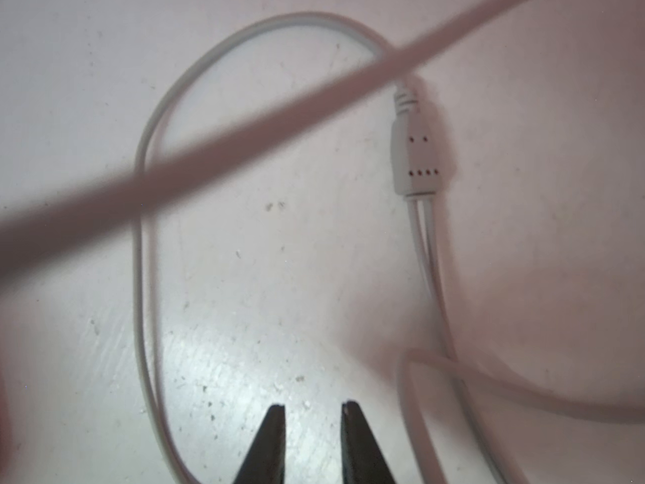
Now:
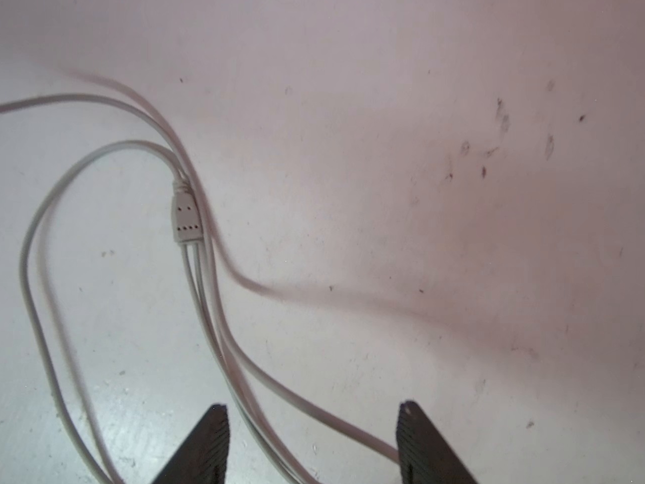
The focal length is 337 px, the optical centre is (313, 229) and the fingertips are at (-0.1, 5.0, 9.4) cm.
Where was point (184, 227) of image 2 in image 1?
[420, 170]
